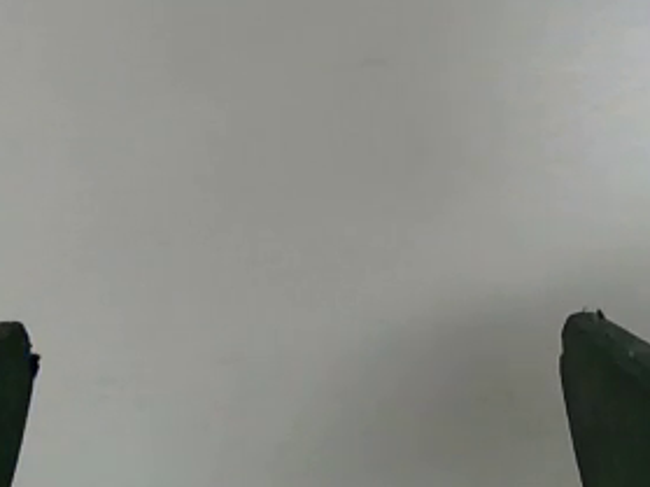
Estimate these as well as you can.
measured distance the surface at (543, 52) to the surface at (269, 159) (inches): 4.1
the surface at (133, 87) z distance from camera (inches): 14.1
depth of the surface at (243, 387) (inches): 13.7
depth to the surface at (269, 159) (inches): 13.3
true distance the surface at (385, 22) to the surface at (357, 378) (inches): 4.9
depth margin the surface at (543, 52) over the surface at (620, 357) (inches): 6.8
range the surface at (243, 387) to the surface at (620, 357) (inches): 9.5
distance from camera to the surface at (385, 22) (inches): 12.4
